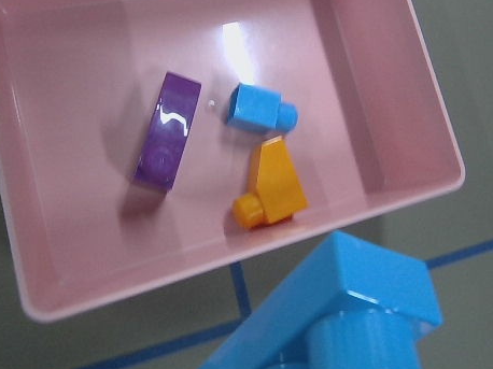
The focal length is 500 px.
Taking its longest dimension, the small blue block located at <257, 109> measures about 6.2 cm.
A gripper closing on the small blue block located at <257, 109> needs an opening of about 3.7 cm.
